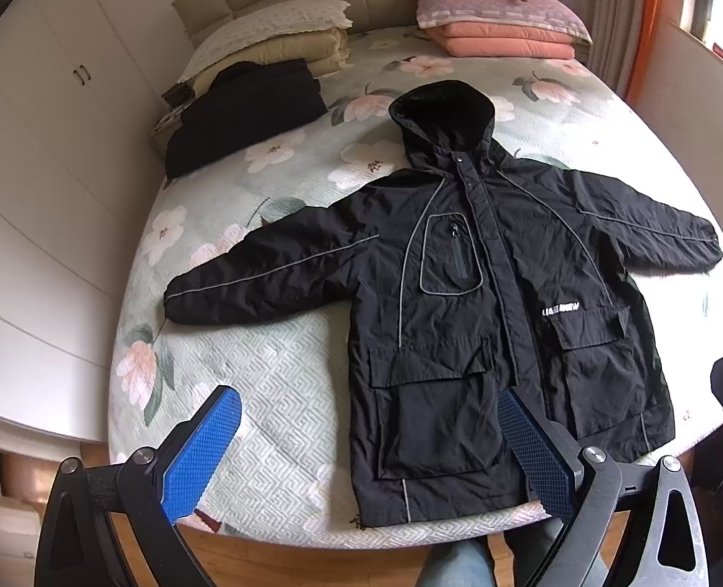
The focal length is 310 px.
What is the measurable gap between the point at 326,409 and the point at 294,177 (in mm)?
547

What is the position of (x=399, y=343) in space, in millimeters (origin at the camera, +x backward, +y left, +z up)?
(-466, -58, -76)

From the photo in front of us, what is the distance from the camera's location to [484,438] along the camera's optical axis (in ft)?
1.215

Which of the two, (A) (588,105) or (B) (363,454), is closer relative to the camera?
(B) (363,454)

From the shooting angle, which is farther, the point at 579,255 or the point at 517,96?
the point at 517,96

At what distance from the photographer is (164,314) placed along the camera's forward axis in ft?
1.909

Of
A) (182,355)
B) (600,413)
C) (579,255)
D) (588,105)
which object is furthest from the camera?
(588,105)

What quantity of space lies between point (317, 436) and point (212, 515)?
0.272 m

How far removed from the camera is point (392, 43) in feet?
3.449

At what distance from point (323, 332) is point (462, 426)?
272 millimetres

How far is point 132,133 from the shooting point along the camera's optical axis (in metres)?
1.336

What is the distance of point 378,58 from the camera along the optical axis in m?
0.985

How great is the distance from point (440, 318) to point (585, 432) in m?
0.299

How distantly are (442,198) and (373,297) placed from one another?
0.245 m

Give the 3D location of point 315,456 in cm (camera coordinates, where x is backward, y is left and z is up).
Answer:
(-43.2, 7.3, -25.2)

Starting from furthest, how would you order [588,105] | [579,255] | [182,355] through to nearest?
[588,105]
[182,355]
[579,255]

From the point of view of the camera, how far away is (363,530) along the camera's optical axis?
37.0cm

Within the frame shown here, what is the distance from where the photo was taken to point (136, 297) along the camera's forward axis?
2.219ft

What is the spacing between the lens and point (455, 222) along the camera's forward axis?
547 mm

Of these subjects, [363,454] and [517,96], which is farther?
[517,96]

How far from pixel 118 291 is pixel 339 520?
1575mm

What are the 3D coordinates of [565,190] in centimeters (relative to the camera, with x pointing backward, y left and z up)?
(-52.0, -42.1, 21.7)

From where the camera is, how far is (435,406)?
410mm
